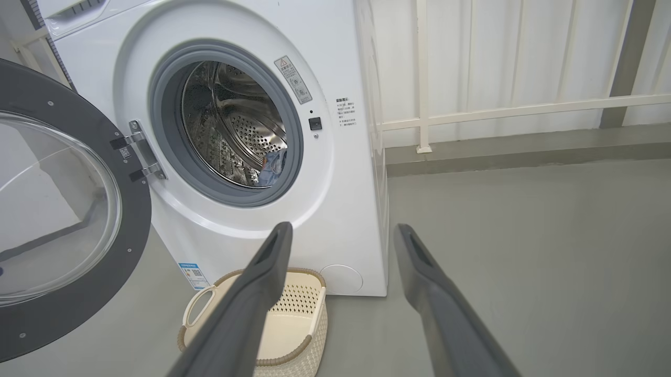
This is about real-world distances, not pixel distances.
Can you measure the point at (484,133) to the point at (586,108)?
The distance is about 391 mm.

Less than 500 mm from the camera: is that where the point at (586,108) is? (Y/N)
N

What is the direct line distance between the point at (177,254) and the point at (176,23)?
roughly 551 mm

